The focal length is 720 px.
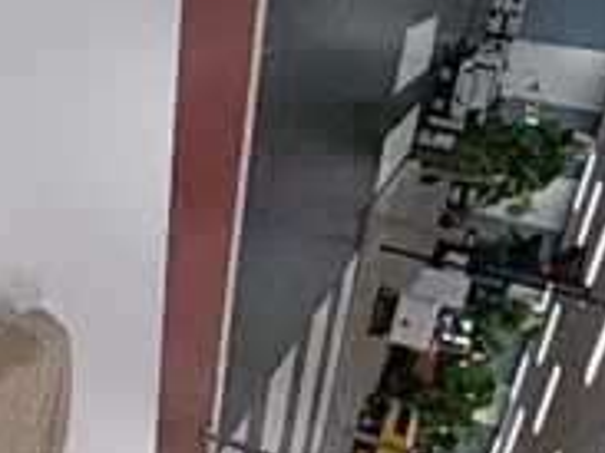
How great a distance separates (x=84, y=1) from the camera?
0.323 metres

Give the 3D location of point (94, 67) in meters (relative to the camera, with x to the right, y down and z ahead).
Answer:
(-0.101, -0.077, 0.342)

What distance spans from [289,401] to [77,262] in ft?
16.267

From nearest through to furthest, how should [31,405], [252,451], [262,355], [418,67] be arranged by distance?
[31,405] → [252,451] → [262,355] → [418,67]

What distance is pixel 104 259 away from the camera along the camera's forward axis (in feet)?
1.287

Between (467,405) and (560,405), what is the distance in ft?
4.107

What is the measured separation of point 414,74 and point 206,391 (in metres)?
4.701

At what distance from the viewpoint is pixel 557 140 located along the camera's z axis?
9422mm

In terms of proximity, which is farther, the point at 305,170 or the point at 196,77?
the point at 305,170

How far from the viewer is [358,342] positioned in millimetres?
7805

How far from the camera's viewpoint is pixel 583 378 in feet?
29.632

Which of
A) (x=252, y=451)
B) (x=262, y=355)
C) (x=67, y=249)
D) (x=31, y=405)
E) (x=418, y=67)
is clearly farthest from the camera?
(x=418, y=67)

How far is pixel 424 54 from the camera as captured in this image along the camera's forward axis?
296.07 inches

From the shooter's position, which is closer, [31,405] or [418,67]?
[31,405]

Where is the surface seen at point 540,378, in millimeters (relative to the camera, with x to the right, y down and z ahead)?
(3775, 2467, 11919)

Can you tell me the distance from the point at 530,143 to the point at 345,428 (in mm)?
4140

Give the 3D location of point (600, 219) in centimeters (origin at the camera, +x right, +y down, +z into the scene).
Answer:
(433.4, -7.0, 1125.0)

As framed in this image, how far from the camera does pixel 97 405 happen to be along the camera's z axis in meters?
0.419

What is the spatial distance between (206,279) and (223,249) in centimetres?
17.4

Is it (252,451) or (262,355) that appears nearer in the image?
(252,451)

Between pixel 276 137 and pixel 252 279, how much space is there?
0.731 m

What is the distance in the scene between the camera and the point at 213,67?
2.618 meters

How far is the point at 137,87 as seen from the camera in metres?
0.385
